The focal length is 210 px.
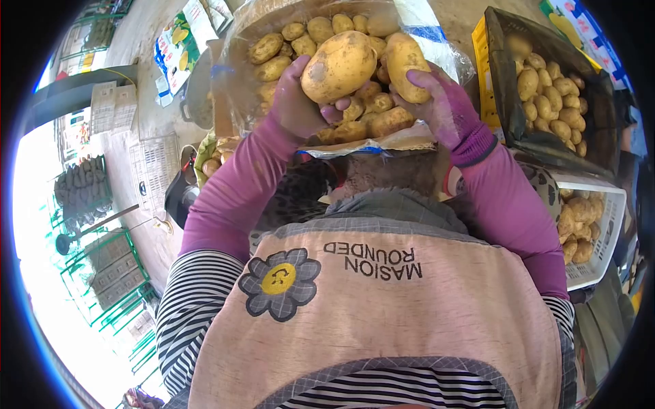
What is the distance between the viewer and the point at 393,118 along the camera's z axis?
1.261 feet

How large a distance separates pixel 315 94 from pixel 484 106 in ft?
1.88

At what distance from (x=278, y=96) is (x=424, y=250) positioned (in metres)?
0.25

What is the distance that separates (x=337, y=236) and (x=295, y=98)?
0.623 ft

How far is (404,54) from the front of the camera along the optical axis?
0.636 ft

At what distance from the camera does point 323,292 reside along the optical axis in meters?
0.14

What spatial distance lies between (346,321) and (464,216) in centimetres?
32.0

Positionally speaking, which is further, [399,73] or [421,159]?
[421,159]

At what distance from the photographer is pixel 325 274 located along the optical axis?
0.15m

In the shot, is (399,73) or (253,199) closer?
(399,73)

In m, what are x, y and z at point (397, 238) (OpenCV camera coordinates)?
(0.060, 0.028, 0.189)

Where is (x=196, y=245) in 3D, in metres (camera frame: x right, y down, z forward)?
(-0.186, 0.050, 0.236)

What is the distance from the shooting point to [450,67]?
248 millimetres

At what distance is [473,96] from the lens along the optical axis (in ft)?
1.61

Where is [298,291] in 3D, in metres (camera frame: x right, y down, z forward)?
(-0.026, 0.062, 0.146)

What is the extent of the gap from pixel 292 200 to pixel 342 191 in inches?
13.08

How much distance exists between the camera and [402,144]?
0.29 m

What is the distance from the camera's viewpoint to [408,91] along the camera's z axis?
230mm

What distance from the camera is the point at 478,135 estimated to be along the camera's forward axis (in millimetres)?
190

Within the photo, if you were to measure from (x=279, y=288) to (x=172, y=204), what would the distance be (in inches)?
39.94

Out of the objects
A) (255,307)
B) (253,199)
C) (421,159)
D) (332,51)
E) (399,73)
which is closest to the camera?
(255,307)

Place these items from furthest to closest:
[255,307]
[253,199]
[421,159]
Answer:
[421,159], [253,199], [255,307]

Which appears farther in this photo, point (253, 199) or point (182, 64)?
point (182, 64)
